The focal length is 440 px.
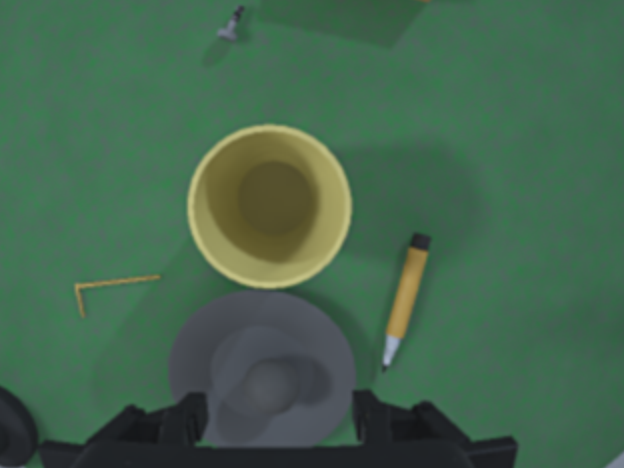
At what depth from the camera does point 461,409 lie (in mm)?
353

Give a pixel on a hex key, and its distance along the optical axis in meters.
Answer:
[109,283], 0.319 meters

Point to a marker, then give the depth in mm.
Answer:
(407,295), 321 mm

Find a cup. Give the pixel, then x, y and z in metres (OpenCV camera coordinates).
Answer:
(269, 207), at (-0.031, -0.019, 0.317)

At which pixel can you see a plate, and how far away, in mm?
(255, 337), 330 mm

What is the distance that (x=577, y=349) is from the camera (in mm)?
353

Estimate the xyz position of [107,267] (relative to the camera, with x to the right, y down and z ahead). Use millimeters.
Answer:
(-160, 24, 320)

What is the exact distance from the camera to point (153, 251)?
32.1 cm

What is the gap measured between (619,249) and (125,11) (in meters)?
0.469

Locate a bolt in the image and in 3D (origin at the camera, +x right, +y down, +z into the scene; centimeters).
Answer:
[231, 27], at (-5.8, -15.0, 29.2)

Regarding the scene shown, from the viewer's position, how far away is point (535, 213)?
33.3 cm

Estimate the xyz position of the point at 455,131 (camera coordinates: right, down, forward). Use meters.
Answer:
(0.109, -0.079, 0.321)

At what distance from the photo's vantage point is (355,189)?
1.059 feet

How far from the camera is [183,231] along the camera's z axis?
0.320m

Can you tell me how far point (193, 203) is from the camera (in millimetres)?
224

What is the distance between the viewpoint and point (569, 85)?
0.320 m
